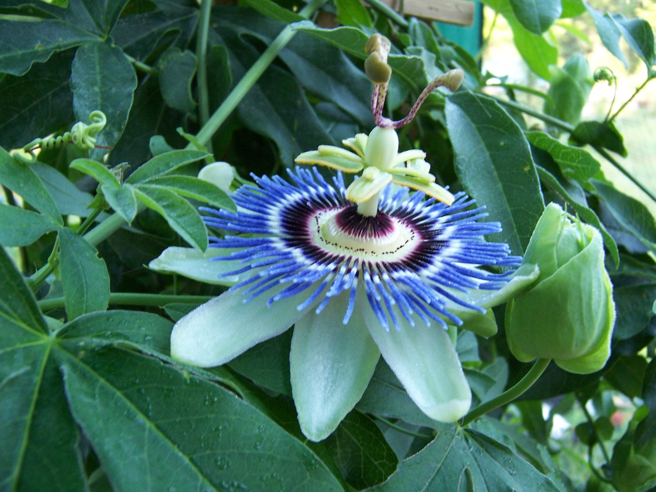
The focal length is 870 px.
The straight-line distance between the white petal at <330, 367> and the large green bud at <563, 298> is 1.6in.
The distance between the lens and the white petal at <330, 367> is 6.0in.
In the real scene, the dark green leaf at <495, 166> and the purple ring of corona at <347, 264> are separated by 1.7in, point to point.
